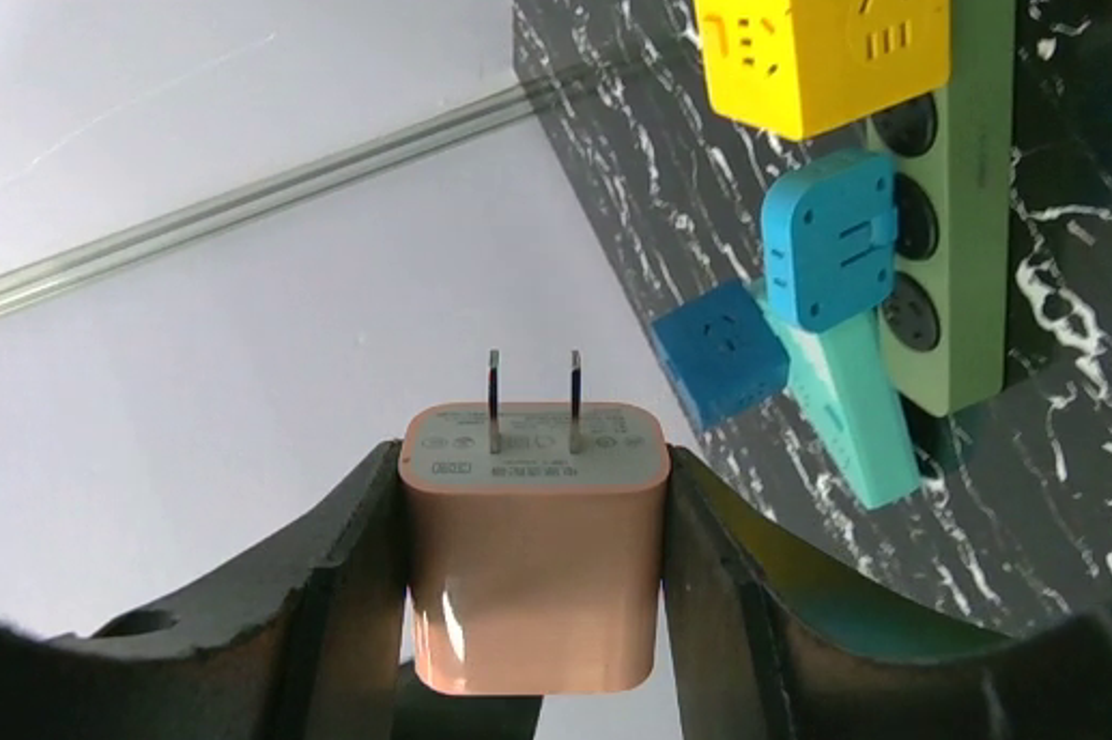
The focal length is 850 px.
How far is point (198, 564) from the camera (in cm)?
85.5
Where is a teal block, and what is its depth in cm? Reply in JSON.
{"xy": [848, 399], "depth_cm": 42.0}
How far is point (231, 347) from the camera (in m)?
0.91
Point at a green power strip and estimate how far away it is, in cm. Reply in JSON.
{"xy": [943, 315], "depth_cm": 33.9}
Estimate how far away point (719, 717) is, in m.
0.10
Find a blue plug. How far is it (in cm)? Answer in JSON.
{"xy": [829, 218], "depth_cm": 31.4}
